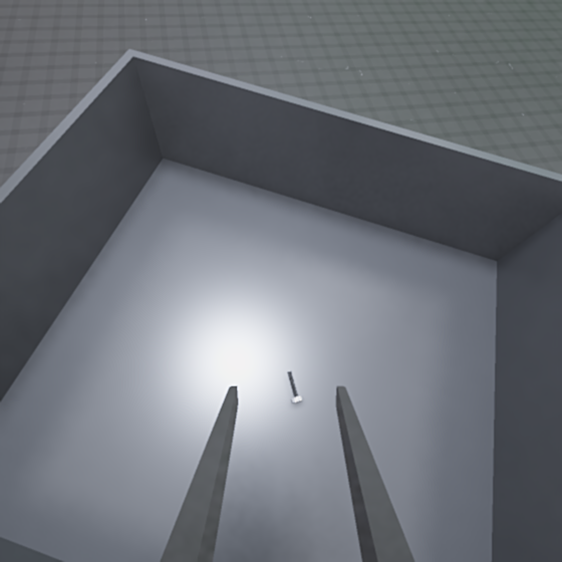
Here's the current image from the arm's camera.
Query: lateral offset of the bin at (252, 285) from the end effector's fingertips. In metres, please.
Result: Something like 0.02 m to the left.
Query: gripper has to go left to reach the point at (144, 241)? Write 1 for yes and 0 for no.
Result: 1
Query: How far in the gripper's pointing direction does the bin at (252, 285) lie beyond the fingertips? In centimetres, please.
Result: About 13 cm along the axis.
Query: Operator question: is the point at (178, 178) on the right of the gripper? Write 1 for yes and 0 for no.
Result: 0
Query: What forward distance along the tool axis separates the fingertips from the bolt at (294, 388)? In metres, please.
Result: The bolt at (294, 388) is 0.07 m ahead.
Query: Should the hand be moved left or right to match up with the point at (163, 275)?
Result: Confirmed: left.
